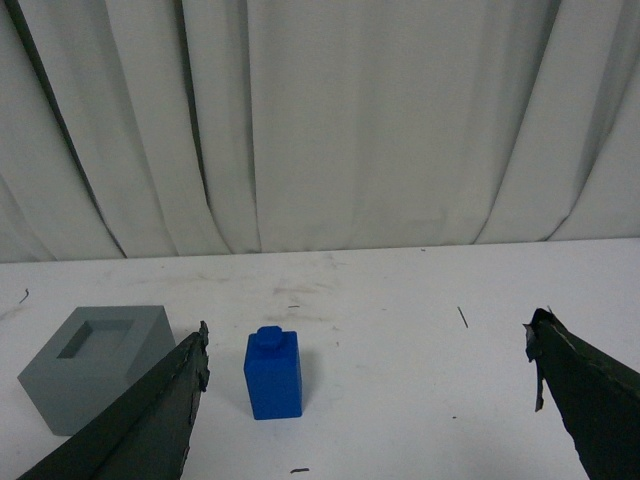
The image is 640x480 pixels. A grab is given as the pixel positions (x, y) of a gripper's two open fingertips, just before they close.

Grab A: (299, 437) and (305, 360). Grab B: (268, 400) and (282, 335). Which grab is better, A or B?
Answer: B

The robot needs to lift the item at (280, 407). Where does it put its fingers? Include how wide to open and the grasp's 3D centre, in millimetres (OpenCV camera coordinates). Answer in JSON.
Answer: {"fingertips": [[238, 384], [308, 351]], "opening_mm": 70, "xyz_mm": [-41, 110, 356]}

